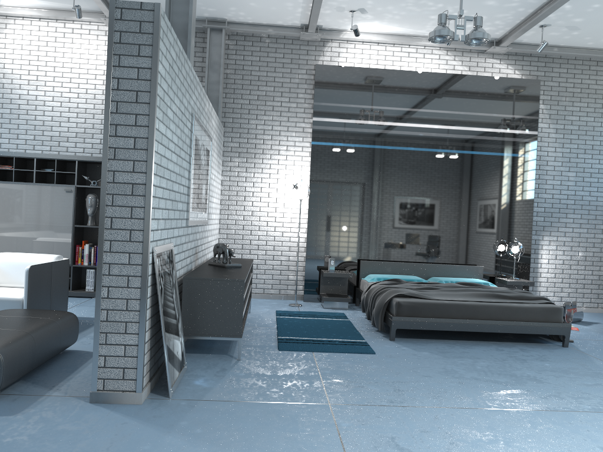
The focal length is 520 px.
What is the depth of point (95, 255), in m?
7.17
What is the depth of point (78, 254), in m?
7.15
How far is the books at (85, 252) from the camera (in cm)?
718.0
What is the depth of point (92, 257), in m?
7.17
